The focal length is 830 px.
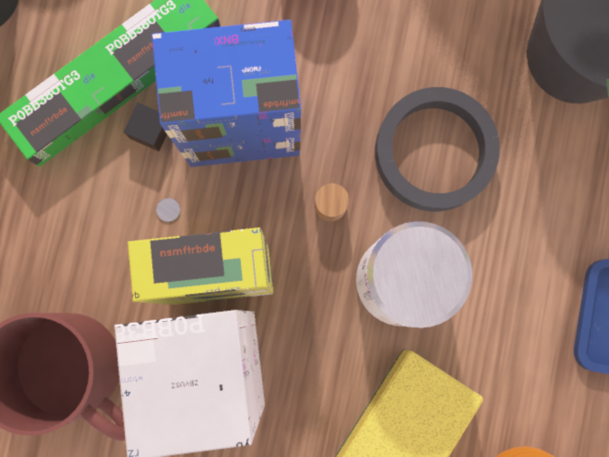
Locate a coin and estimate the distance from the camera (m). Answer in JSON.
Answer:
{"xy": [168, 209], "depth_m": 0.689}

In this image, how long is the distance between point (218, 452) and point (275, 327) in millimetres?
109

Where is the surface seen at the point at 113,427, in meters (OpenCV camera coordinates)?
(-0.136, 0.142, 0.597)

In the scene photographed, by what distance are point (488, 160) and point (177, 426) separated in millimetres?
344

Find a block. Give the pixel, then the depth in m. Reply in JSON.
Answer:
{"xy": [146, 127], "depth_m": 0.670}

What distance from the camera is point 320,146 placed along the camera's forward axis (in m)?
0.697

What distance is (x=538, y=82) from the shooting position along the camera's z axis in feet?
2.287

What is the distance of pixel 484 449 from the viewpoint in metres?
0.673

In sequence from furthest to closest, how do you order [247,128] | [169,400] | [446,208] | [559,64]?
[446,208]
[559,64]
[247,128]
[169,400]

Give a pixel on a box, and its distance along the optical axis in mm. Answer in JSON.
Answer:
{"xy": [229, 92], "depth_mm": 539}

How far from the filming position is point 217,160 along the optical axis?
2.230 feet

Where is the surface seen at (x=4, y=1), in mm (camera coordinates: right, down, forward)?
(-245, -185, 682)

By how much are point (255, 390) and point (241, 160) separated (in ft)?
0.683

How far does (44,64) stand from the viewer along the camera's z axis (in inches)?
27.64

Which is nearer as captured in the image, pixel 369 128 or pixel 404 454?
pixel 404 454

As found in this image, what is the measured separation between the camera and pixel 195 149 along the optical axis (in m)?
0.625

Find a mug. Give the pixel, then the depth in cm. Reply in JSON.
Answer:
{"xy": [48, 374], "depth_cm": 67.2}

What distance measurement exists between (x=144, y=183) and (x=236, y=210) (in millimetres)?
79

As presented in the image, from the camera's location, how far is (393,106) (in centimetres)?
67.7

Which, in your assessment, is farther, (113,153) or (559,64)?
(113,153)

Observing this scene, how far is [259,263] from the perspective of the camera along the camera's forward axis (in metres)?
0.516
